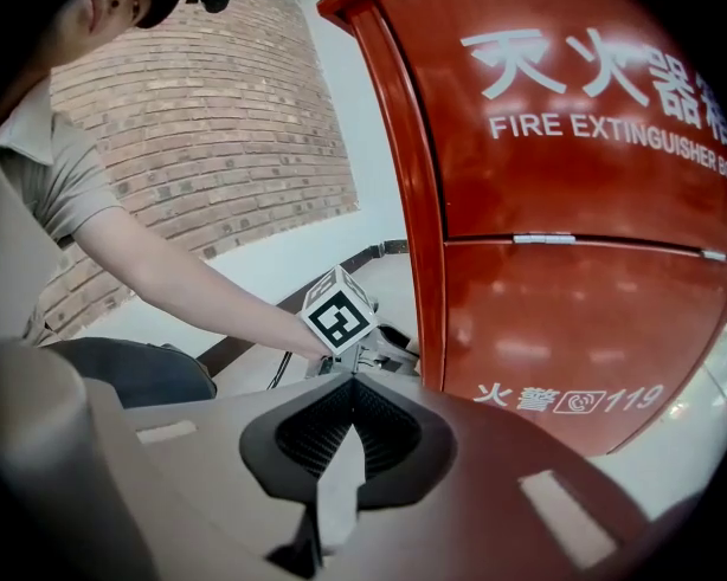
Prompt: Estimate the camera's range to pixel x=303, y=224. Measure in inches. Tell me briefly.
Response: Looking through the camera, pixel x=303, y=224 is about 32.3 inches away.

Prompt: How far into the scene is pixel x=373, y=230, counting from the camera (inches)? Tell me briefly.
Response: The estimated depth of pixel x=373, y=230 from the camera is 47.1 inches.

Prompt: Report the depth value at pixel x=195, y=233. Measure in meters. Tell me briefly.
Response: Along the camera's viewing axis, pixel x=195, y=233 is 0.443 meters out.

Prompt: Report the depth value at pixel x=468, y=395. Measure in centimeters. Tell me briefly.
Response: Seen from the camera, pixel x=468, y=395 lies at a depth of 16.1 centimeters.

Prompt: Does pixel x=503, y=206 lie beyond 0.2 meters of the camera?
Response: Nope.

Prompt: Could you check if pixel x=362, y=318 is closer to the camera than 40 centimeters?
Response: Yep.

